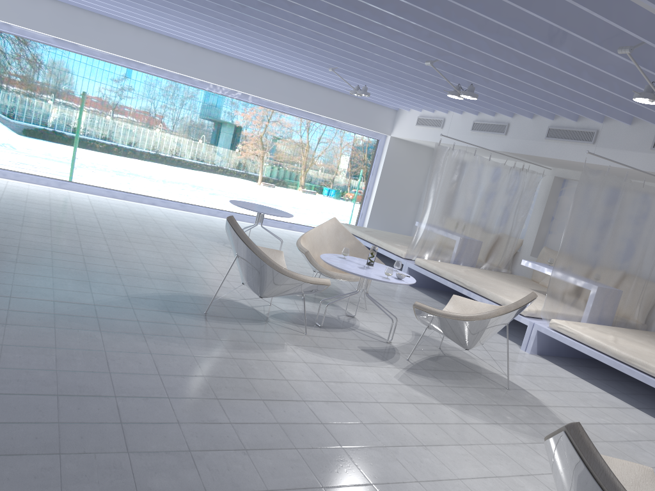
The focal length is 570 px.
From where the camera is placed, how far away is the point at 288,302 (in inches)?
201

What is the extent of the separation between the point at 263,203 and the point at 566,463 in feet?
32.3

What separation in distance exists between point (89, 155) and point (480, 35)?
7.56 metres

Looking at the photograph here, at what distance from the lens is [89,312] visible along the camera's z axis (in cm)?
365

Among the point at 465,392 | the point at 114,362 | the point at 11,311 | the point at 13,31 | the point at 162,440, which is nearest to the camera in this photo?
the point at 162,440

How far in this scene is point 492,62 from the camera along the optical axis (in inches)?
199

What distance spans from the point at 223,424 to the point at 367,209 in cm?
793

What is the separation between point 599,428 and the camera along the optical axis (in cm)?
391

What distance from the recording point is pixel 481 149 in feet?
26.8

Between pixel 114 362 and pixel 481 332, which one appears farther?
pixel 481 332

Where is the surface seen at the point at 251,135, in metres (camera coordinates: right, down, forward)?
(-1.45, -2.09, 10.78)

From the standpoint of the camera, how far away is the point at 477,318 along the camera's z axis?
13.1 ft

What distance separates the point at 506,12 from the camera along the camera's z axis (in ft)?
12.2

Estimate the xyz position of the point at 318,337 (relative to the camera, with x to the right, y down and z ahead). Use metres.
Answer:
(-0.07, 0.70, 4.32)

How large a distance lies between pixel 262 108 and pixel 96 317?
25.5 feet

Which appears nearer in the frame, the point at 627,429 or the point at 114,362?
the point at 114,362

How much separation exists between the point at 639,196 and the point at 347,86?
4.56 meters

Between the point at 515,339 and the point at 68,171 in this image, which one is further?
the point at 68,171

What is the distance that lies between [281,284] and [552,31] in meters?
2.59

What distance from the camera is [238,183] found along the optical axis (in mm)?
10906

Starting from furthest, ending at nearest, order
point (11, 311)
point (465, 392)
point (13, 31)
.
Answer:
point (13, 31) → point (465, 392) → point (11, 311)

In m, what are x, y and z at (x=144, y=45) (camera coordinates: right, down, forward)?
(-2.57, -2.81, 7.97)

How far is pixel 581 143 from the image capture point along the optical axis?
21.4ft
